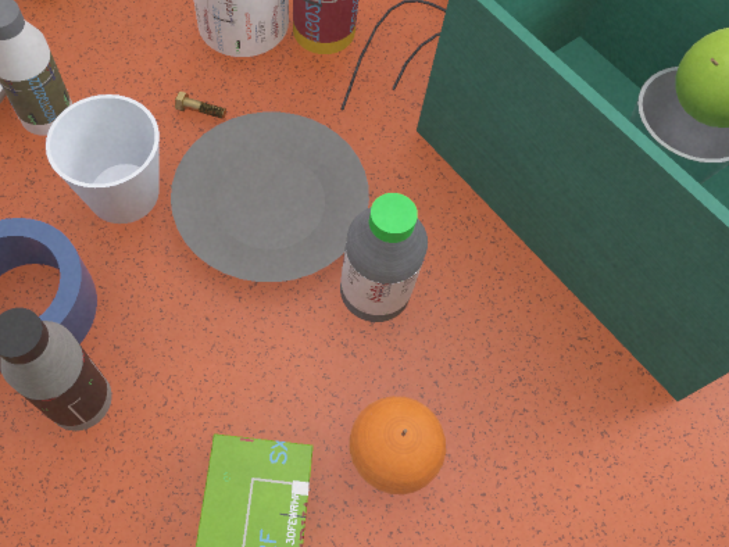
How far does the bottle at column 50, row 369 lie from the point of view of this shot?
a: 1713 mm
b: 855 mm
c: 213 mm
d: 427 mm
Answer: d
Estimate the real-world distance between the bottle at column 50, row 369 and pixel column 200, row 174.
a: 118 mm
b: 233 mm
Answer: b
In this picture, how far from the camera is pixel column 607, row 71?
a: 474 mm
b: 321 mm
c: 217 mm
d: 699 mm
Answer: d
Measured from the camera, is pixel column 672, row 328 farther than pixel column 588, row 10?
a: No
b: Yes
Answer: a
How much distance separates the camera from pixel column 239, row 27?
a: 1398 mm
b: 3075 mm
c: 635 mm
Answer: c
